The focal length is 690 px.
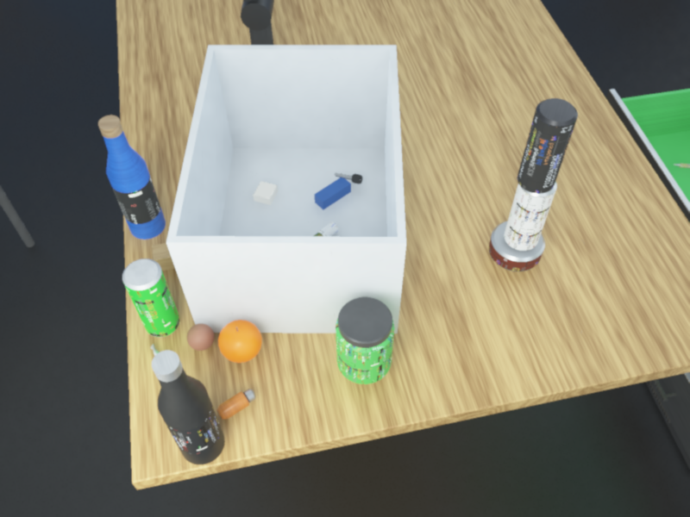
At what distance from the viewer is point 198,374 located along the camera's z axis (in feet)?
3.272

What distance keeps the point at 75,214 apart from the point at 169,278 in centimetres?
142.4

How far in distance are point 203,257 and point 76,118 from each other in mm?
2025

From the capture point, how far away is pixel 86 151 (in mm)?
2538

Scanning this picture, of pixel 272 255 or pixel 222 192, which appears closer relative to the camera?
pixel 272 255

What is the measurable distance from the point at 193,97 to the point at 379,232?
1.629ft

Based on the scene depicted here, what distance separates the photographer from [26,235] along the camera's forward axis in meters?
2.231

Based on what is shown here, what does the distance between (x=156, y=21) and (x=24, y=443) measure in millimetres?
1176

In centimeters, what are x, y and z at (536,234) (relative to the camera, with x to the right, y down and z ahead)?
(29.2, -3.6, 105.0)

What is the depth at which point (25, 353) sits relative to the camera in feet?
6.677

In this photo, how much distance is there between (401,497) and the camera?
177.3 centimetres

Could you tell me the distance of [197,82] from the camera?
1.387m

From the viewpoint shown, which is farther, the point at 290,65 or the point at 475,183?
the point at 475,183

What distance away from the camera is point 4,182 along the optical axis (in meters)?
2.449

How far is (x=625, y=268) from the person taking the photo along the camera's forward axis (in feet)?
3.616

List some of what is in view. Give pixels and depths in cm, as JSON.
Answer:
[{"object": "bottle", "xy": [187, 411], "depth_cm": 80.0}, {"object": "block", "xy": [332, 193], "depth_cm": 117.2}, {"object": "ball", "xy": [200, 337], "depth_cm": 99.2}]

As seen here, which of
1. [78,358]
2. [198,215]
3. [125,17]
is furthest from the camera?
[78,358]

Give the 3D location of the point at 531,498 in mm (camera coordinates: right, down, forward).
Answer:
(479, 616, 1769)
